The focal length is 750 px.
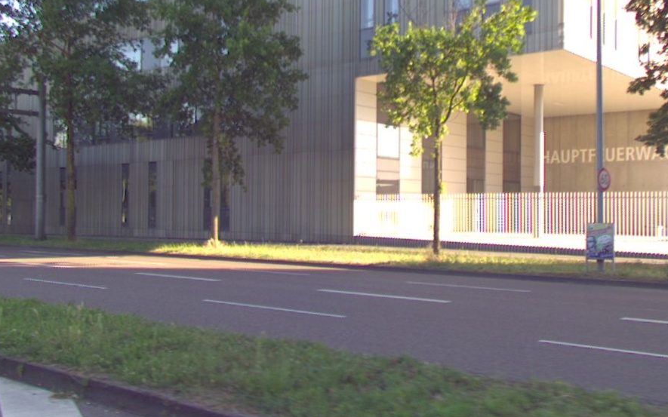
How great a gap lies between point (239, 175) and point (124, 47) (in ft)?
34.8

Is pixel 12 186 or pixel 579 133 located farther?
pixel 12 186

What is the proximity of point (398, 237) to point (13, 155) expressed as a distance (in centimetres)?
2100

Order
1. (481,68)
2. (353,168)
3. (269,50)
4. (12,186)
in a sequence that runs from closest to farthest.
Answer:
1. (481,68)
2. (269,50)
3. (353,168)
4. (12,186)

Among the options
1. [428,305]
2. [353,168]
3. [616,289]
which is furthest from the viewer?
[353,168]

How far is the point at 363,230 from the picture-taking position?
32.9m

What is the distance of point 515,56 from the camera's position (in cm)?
2173

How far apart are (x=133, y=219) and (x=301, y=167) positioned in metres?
13.0

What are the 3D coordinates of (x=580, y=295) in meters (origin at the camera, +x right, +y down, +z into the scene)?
(5.01, 1.72, 15.38)

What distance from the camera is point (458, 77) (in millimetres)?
20218

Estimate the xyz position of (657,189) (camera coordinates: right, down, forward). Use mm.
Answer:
(17984, -1033, 41859)

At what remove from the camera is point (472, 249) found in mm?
28832

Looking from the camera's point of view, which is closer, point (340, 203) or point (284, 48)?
point (284, 48)

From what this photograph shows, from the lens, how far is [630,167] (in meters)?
42.8

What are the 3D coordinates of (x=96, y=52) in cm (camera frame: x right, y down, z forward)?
(-1195, -765, 3781)

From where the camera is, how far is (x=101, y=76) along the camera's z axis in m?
31.0

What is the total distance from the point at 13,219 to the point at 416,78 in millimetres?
39421

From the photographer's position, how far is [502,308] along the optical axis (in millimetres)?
12448

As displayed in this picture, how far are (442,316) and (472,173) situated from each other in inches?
1183

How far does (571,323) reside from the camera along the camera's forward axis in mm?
10472

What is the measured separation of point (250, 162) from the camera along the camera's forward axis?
36.8 metres

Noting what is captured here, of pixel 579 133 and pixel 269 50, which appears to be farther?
pixel 579 133

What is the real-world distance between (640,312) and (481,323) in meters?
3.29
